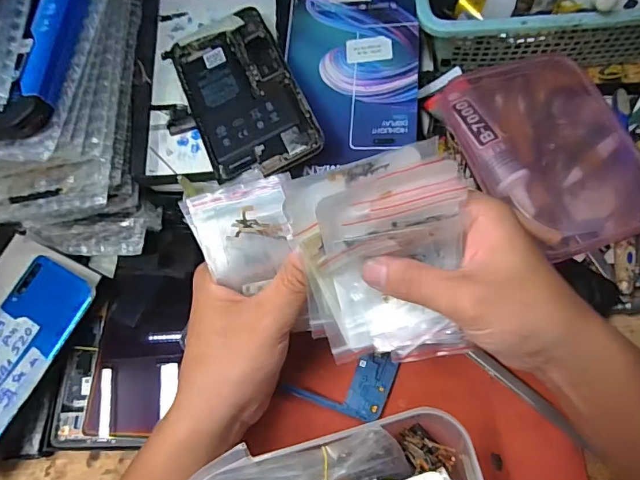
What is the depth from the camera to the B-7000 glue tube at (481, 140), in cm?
35.6
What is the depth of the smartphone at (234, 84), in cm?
32.0
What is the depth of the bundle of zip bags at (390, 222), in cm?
25.3
